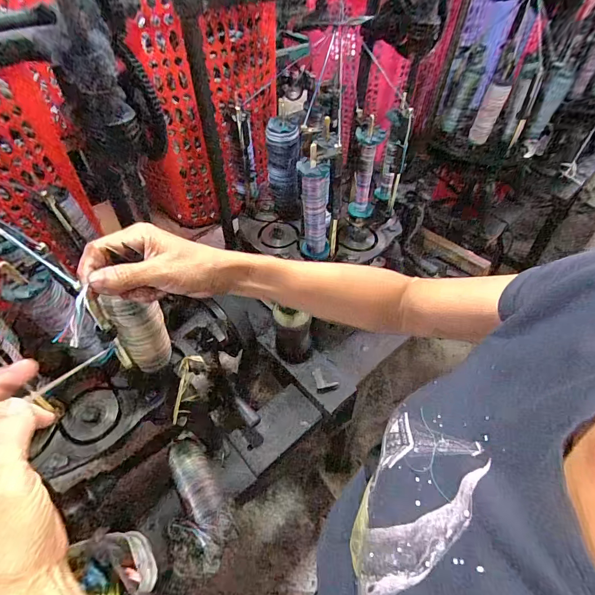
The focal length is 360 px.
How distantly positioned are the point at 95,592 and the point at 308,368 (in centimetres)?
43.1

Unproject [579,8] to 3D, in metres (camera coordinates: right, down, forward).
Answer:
(0.726, -0.746, 0.919)

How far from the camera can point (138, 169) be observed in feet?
2.457

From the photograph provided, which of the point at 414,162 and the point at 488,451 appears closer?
the point at 488,451

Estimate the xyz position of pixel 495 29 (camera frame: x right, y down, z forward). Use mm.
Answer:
(468, -635, 845)

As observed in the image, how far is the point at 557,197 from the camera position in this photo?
1.135 meters

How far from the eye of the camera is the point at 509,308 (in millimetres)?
279

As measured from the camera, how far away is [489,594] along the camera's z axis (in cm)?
18.0

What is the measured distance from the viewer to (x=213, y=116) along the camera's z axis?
27.19 inches

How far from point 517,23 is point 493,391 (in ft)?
3.248

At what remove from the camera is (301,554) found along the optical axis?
1.023 m

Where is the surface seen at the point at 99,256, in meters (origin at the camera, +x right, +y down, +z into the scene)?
(-0.149, -0.031, 0.270)

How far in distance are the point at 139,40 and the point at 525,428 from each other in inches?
29.28

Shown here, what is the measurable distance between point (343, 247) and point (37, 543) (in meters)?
0.546

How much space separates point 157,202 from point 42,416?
68.7 centimetres

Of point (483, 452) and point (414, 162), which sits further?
point (414, 162)

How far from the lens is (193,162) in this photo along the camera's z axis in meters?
0.753

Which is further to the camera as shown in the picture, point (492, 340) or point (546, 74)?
point (546, 74)

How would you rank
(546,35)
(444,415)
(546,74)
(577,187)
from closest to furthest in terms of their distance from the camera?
(444,415) < (546,74) < (546,35) < (577,187)

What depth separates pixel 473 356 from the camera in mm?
289

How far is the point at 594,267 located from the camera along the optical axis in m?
0.236

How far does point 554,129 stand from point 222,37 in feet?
3.114

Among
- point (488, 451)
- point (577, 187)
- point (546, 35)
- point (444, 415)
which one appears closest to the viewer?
point (488, 451)
